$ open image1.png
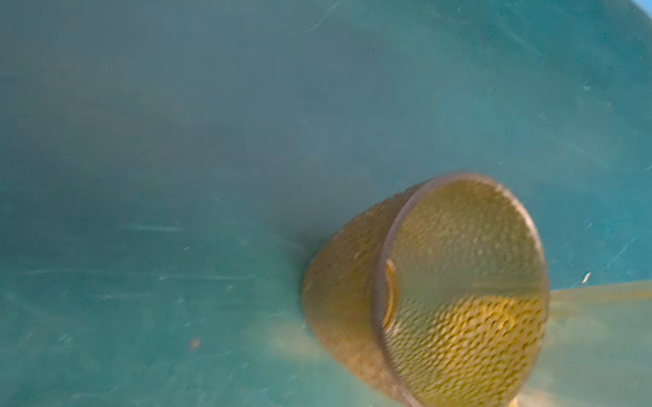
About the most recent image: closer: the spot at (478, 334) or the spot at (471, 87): The spot at (478, 334).
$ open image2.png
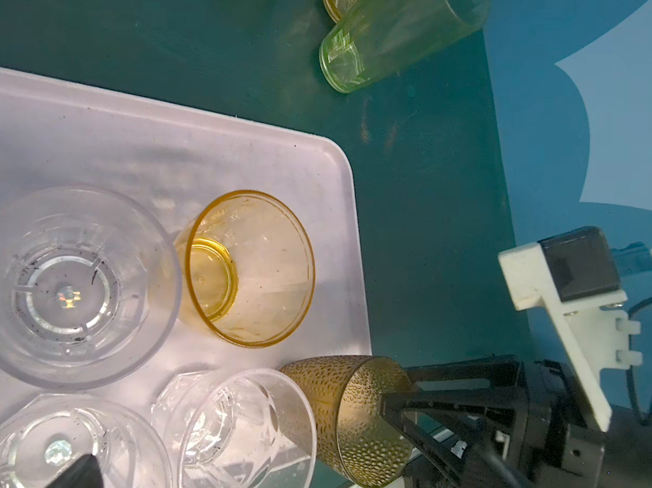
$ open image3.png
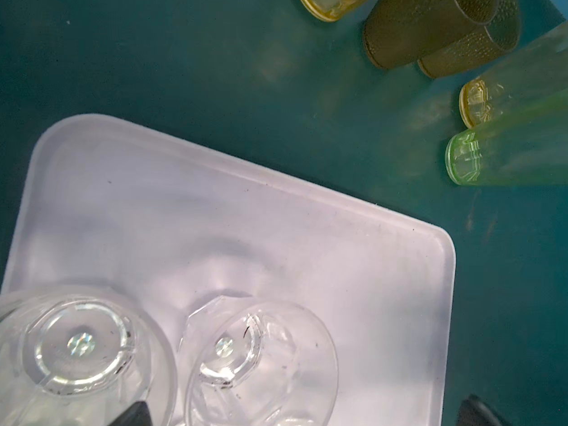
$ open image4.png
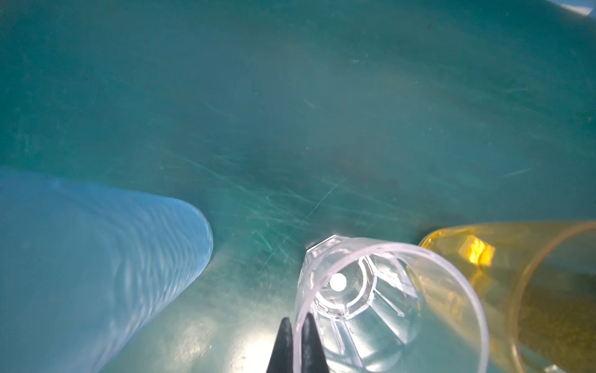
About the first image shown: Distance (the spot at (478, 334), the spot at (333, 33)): 0.14 meters.
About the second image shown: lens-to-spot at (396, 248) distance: 0.43 meters.
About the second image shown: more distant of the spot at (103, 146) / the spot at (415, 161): The spot at (415, 161).
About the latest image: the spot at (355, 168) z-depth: 0.17 meters.
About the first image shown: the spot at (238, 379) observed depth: 0.17 meters.
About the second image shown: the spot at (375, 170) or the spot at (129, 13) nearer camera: The spot at (129, 13).
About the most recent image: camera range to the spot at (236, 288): 0.17 meters.
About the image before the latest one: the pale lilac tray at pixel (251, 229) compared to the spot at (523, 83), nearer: The pale lilac tray at pixel (251, 229).
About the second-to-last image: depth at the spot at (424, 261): 0.33 meters.
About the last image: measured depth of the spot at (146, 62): 0.17 meters.
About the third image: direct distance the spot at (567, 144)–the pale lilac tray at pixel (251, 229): 0.28 meters.
